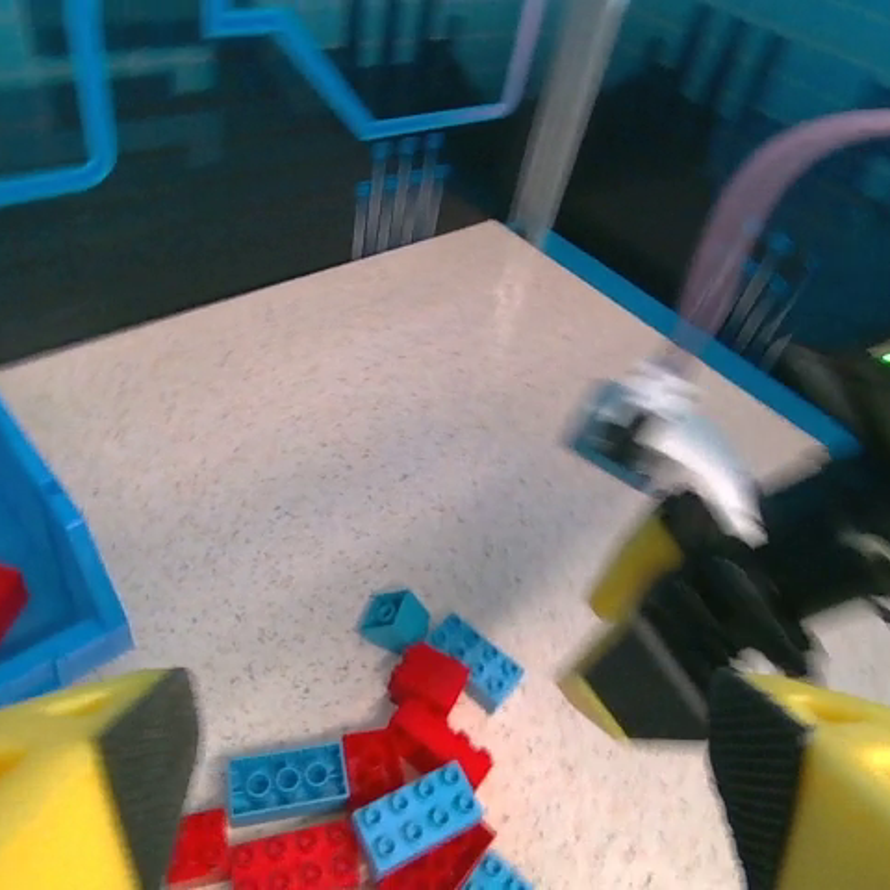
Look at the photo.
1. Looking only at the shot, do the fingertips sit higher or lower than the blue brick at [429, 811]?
higher
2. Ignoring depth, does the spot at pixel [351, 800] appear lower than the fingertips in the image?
yes
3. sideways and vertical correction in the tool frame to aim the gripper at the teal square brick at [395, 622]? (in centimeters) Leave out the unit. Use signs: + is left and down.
[4, 25]
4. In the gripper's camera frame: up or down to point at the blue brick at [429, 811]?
down
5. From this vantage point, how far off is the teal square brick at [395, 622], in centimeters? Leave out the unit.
47
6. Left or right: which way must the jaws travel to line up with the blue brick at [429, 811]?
left
